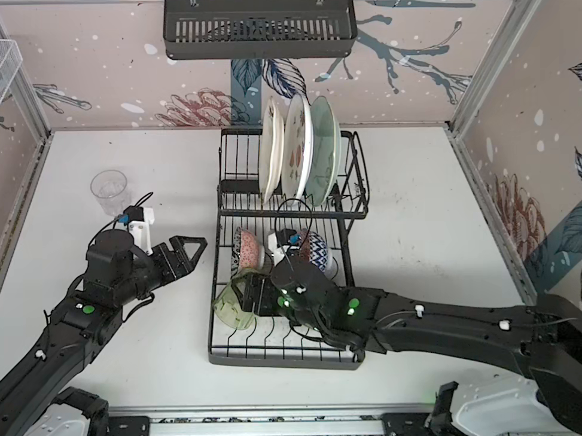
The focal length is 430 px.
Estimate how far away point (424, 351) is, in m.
0.543
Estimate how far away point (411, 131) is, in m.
1.229
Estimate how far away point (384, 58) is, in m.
1.122
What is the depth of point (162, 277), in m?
0.724
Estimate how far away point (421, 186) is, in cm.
110.8
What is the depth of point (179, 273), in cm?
71.2
